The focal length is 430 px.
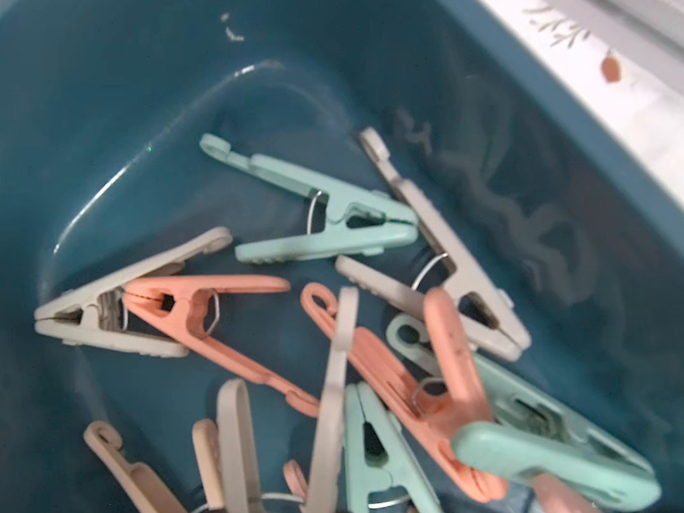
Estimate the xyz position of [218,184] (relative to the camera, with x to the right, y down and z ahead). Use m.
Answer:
(-0.046, -0.024, 0.153)

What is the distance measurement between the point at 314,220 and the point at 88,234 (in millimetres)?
87

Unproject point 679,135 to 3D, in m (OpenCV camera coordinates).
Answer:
(0.101, -0.033, 0.150)

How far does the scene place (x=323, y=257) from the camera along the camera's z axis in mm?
142

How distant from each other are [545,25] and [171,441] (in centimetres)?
18.3

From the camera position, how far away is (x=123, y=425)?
0.461 ft

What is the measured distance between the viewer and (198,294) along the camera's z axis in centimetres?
13.7

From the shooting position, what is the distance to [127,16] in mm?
121

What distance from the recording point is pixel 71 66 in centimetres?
12.0

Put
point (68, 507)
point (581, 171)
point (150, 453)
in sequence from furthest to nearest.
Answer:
point (150, 453)
point (68, 507)
point (581, 171)

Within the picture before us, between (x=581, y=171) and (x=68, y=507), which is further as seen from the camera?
(x=68, y=507)

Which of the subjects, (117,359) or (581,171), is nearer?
(581,171)

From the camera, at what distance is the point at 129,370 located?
0.474 ft

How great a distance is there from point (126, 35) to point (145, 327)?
0.087m

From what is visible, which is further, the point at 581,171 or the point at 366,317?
the point at 366,317

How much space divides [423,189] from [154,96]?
96 mm

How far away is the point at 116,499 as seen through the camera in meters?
0.129

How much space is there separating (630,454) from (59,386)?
180mm

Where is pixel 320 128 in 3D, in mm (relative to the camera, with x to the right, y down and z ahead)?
(-9, -41, 153)

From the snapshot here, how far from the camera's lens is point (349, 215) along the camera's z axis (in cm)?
14.1

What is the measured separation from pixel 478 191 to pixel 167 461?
5.09 inches

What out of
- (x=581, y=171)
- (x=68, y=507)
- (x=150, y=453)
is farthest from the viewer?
(x=150, y=453)

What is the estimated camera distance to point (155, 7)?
0.124 meters
